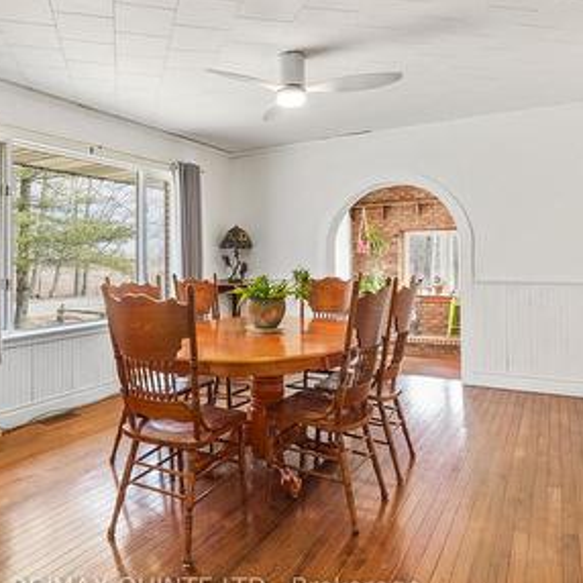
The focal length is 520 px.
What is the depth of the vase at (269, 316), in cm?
293.7
